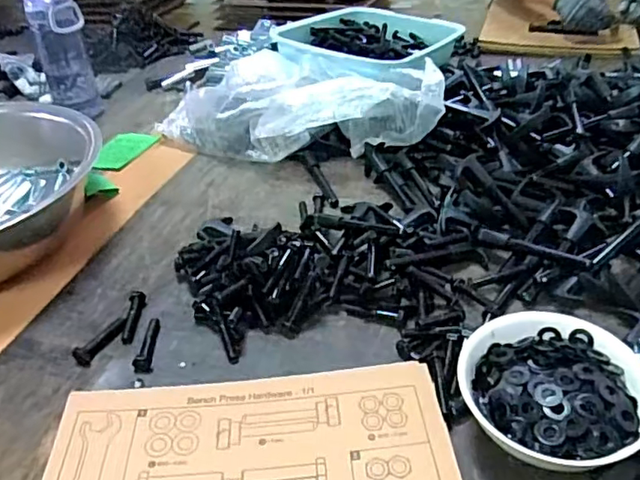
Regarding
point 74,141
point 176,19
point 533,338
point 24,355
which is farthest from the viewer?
point 176,19

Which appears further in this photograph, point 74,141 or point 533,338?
point 74,141

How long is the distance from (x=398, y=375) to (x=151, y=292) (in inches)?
11.44

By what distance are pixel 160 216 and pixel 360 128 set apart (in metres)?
0.309

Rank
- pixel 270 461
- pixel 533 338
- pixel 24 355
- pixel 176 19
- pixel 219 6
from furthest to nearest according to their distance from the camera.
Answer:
pixel 176 19 → pixel 219 6 → pixel 24 355 → pixel 533 338 → pixel 270 461

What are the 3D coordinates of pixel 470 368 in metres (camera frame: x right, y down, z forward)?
(0.119, 0.102, 0.456)

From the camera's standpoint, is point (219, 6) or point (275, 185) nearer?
point (275, 185)

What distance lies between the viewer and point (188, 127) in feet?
2.900

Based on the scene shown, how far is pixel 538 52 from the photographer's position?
1151 millimetres

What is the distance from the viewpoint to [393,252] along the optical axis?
603 millimetres

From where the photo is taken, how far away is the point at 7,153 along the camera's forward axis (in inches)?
30.71

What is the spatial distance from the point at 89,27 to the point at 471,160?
3.132 feet

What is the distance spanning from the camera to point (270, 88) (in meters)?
0.859

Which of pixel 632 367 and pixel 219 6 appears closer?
pixel 632 367

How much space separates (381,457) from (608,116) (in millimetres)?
572

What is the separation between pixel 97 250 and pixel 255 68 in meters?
0.368

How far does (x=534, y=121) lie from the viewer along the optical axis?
762 millimetres

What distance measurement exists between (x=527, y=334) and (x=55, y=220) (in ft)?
1.713

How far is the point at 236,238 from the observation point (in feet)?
1.958

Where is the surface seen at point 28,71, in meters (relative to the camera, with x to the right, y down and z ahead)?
(-0.602, -0.347, 1.188)

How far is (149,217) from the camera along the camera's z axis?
75.4cm

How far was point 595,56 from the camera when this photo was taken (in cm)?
107.3

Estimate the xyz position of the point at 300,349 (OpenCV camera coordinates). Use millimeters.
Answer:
(-18, 105, 554)
